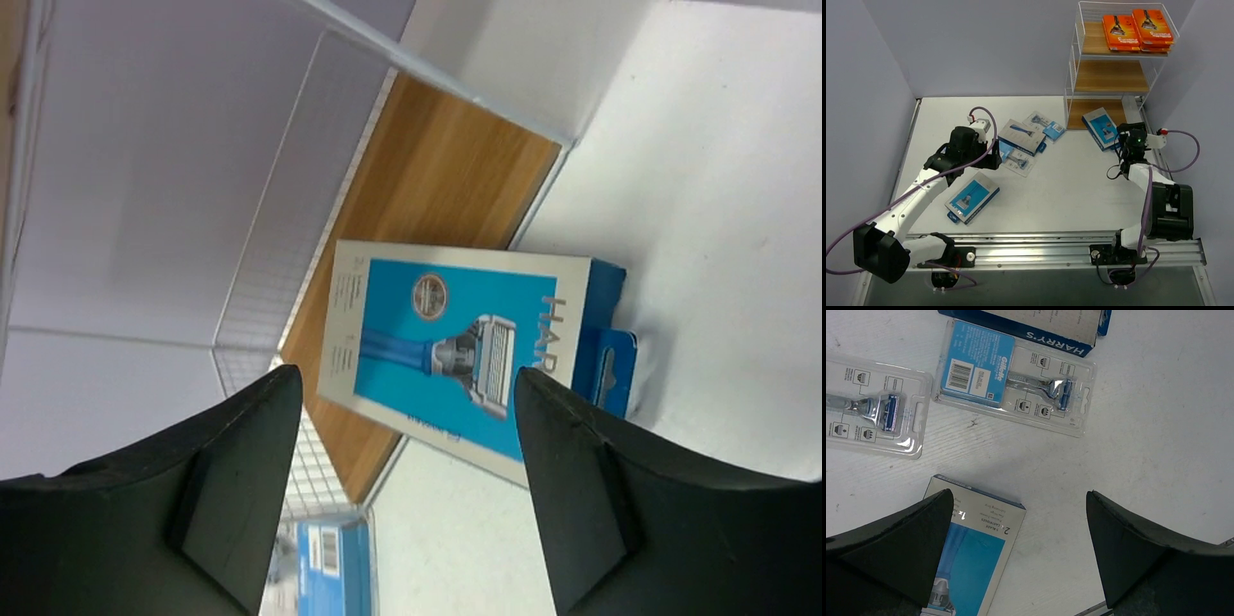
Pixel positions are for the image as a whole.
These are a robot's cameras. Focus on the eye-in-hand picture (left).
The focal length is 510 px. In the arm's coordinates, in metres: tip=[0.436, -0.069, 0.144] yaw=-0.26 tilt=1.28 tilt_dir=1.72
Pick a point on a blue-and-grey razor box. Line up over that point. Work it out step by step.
Blue-and-grey razor box: pixel (464, 352)
Spot straight below the gripper: (618, 384)
Gap right in the picture ≈ -0.073 m
Gap up in the picture ≈ 0.019 m
Picture right, in the arm's axes = (cos(yaw), sin(yaw)) = (cos(-0.26), sin(-0.26)) = (0.966, -0.257)
Picture up, in the arm's axes = (-sin(yaw), cos(yaw)) = (0.257, 0.966)
Move = gap right × picture right + gap up × picture up = -0.073 × (0.966, -0.257) + 0.019 × (0.257, 0.966) = (-0.066, 0.037) m
New position = tip + move = (0.436, -0.069) + (-0.066, 0.037) = (0.370, -0.032) m
Distance to move = √((-0.066)² + 0.037²) = 0.076 m
Lined up to begin with (within 0.02 m)? 0.076 ≥ 0.02, so no
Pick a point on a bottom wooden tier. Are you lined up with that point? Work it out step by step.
Bottom wooden tier: pixel (437, 166)
Spot straight below the gripper: (618, 384)
Gap right in the picture ≈ -0.128 m
Gap up in the picture ≈ 0.157 m
Picture right, in the arm's axes = (cos(yaw), sin(yaw)) = (cos(-0.26), sin(-0.26)) = (0.966, -0.257)
Picture up, in the arm's axes = (-sin(yaw), cos(yaw)) = (0.257, 0.966)
Move = gap right × picture right + gap up × picture up = -0.128 × (0.966, -0.257) + 0.157 × (0.257, 0.966) = (-0.083, 0.185) m
New position = tip + move = (0.436, -0.069) + (-0.083, 0.185) = (0.353, 0.116) m
Distance to move = √((-0.083)² + 0.185²) = 0.203 m
Lined up (within 0.02 m)? 0.203 ≥ 0.02, so no
